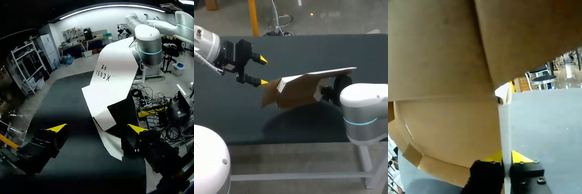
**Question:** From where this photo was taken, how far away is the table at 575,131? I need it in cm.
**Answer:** 16.2

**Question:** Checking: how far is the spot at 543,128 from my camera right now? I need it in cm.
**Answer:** 22.6

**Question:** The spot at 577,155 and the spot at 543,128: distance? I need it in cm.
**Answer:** 12.0

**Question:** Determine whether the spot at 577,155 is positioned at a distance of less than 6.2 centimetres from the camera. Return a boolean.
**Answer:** false

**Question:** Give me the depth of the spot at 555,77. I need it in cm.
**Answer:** 122.0

